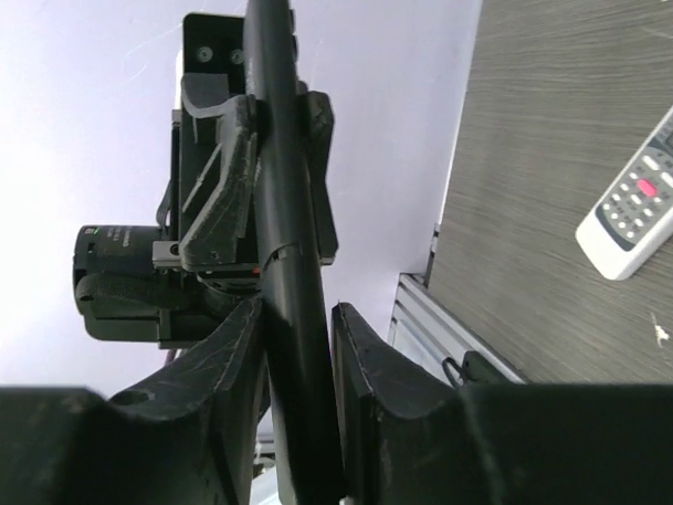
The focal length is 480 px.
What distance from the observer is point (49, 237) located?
0.583 m

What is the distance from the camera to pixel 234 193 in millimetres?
154

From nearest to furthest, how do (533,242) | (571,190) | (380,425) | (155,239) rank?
(380,425), (155,239), (571,190), (533,242)

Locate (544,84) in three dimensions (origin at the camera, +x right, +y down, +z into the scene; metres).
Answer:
(0.190, -0.154, 0.451)

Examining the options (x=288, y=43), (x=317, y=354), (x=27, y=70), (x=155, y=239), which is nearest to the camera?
(x=317, y=354)

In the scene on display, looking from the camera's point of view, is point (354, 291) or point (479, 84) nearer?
point (479, 84)

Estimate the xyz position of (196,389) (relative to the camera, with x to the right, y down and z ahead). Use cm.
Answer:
(-2.3, 2.3, 7.7)

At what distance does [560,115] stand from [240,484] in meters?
0.431

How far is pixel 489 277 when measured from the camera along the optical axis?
1.712 ft

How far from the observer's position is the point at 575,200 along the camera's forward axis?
16.13 inches

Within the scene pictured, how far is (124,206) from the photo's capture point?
595 mm

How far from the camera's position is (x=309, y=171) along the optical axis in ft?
0.495

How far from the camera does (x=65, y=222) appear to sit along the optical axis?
0.583 metres

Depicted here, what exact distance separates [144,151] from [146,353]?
0.928 feet

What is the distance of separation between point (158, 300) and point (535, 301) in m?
0.337

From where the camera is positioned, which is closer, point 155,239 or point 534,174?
point 155,239

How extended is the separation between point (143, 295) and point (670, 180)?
334 millimetres

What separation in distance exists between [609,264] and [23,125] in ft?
2.020

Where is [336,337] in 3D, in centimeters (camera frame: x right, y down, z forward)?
(0.0, 2.2, 12.6)

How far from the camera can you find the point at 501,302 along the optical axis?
49.8 centimetres

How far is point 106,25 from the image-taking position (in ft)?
1.742

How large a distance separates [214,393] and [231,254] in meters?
0.116

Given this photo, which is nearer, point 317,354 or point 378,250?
point 317,354
